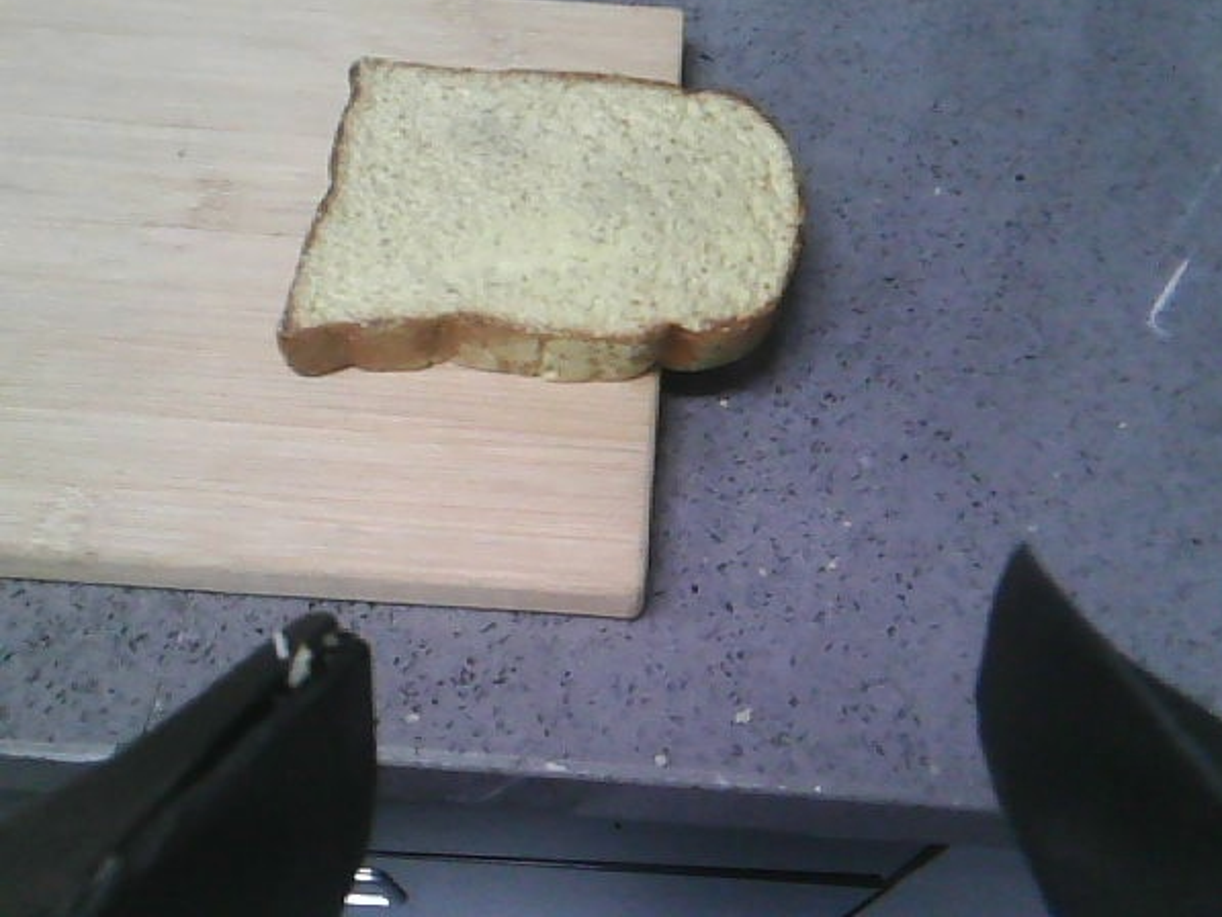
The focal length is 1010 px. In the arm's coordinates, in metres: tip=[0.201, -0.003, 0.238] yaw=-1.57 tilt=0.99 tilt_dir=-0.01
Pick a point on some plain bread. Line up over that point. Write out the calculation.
Plain bread: pixel (547, 222)
Where the gripper would land: (663, 904)
Offset right in the picture ~ -0.032 m
Offset up in the picture ~ 0.172 m
Picture right, in the arm's axes = (cos(yaw), sin(yaw)) = (cos(-1.57), sin(-1.57)) = (0.001, -1.000)
Picture up, in the arm's axes = (-sin(yaw), cos(yaw)) = (1.000, 0.001)
Move = offset right * picture right + offset up * picture up = -0.032 * (0.001, -1.000) + 0.172 * (1.000, 0.001) = (0.172, 0.032) m
Goal = tip + move = (0.201, -0.003) + (0.172, 0.032) = (0.373, 0.029) m
Length of the move = sqrt(0.172**2 + 0.032**2) = 0.175 m
Lined up before moving (within 0.02 m)? 0.175 >= 0.02, so no
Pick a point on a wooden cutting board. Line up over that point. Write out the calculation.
Wooden cutting board: pixel (166, 301)
Where the gripper would land: (663, 904)
Offset right in the picture ~ -0.141 m
Offset up in the picture ~ 0.153 m
Picture right, in the arm's axes = (cos(yaw), sin(yaw)) = (cos(-1.57), sin(-1.57)) = (0.001, -1.000)
Picture up, in the arm's axes = (-sin(yaw), cos(yaw)) = (1.000, 0.001)
Move = offset right * picture right + offset up * picture up = -0.141 * (0.001, -1.000) + 0.153 * (1.000, 0.001) = (0.153, 0.141) m
Goal = tip + move = (0.201, -0.003) + (0.153, 0.141) = (0.354, 0.138) m
Length of the move = sqrt(0.153**2 + 0.141**2) = 0.208 m
Lined up before moving (within 0.02 m)? 0.208 >= 0.02, so no
